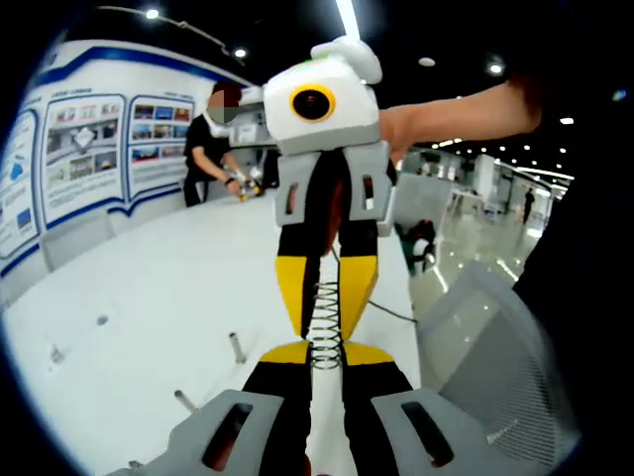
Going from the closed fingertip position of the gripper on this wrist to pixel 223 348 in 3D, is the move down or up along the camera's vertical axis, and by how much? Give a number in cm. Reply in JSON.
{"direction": "down", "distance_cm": 11.0}

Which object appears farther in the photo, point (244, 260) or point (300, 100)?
point (244, 260)

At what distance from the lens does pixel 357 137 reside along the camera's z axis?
0.420 ft

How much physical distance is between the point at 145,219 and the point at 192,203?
100.5 centimetres

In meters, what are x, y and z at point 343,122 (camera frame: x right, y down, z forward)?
(0.014, -0.076, 0.117)

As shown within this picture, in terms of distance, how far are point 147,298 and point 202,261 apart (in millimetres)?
211

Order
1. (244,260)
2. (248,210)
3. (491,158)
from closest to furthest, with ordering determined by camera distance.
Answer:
(244,260), (248,210), (491,158)

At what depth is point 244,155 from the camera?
116.75 inches

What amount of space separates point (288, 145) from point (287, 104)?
35 millimetres

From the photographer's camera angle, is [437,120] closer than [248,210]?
Yes

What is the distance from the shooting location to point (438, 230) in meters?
1.094

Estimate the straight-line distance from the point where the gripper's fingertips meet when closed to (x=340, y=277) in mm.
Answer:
41

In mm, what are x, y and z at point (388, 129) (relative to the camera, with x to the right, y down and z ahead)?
(63, -104, 166)

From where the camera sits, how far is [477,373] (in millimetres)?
185

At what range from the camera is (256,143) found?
6.954ft

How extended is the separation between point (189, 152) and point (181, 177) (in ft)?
4.187

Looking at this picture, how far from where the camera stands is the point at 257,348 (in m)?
0.291

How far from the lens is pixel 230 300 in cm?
39.3

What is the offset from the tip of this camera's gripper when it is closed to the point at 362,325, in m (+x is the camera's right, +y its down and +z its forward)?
(0.072, 0.091, 0.240)

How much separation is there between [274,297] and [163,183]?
233.1 cm

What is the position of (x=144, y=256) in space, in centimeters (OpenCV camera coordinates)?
(-58.6, 4.5, 51.6)

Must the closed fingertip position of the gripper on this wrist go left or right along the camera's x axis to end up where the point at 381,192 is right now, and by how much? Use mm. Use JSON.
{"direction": "right", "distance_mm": 34}

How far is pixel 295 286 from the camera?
0.117m

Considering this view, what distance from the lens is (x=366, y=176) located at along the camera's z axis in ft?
0.427

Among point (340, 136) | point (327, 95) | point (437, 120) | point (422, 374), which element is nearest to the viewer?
point (327, 95)

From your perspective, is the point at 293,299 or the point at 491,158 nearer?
the point at 293,299

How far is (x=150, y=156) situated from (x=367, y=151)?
2.463 meters
